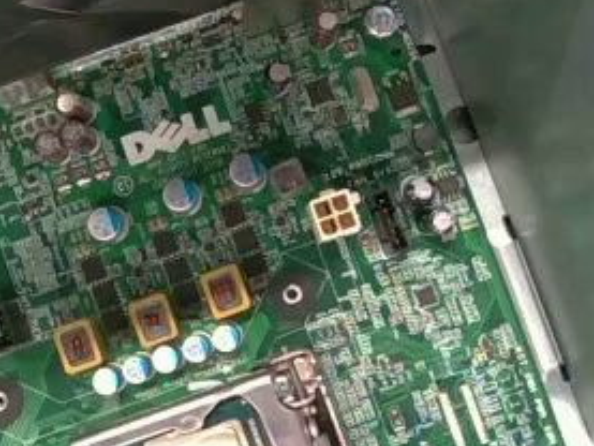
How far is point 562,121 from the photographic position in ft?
0.533

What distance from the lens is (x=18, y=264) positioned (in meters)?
0.206

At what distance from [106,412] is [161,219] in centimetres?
4.8

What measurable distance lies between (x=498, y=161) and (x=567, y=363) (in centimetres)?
5.4

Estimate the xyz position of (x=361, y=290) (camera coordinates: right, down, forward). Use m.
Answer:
(0.016, 0.017, 0.208)

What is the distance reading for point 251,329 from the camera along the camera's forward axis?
206mm

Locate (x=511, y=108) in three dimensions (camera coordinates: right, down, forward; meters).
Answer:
(0.047, -0.025, 0.186)

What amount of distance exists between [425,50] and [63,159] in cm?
9.6

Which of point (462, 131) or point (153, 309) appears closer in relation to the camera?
point (153, 309)

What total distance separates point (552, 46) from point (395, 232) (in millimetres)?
64

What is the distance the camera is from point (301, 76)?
0.211 meters

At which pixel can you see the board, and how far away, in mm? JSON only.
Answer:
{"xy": [459, 346], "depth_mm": 208}

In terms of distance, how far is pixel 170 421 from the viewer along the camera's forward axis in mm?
199

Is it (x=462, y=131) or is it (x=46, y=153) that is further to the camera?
(x=462, y=131)

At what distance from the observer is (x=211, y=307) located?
0.652 ft

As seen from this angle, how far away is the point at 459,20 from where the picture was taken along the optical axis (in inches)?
7.83

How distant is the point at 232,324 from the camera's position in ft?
0.665
